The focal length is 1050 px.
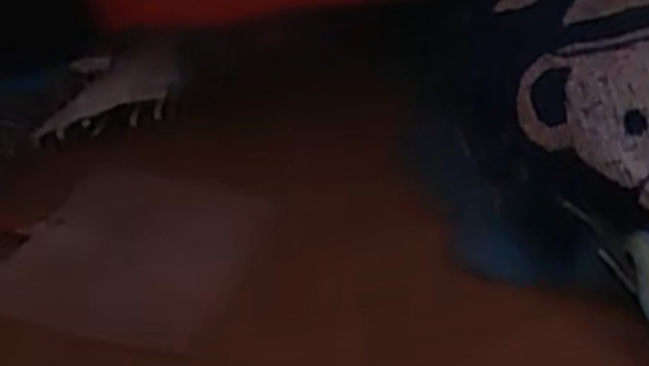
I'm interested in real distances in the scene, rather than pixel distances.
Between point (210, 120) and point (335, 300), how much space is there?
0.674 feet

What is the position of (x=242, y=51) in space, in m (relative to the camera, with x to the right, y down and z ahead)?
(-0.059, -0.096, 0.765)

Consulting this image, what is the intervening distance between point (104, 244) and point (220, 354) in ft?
0.42

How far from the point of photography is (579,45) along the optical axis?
606 millimetres

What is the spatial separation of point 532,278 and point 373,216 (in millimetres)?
113

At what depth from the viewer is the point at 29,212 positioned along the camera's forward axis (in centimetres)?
69.7

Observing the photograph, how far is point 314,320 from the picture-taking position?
23.76 inches

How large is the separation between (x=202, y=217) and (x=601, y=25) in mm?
280

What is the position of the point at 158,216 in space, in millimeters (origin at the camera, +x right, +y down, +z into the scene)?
(-106, 21, 692)

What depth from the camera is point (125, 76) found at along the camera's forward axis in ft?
2.53

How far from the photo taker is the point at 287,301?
2.040ft

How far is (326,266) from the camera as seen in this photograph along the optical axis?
635 millimetres

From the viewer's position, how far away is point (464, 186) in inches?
25.12

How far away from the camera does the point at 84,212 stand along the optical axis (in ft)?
2.28

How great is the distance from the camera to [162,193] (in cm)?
70.7

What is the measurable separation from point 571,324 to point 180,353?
21.7 centimetres

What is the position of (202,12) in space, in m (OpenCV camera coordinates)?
(-0.078, -0.110, 0.682)

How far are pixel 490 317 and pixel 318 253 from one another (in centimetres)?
12.0
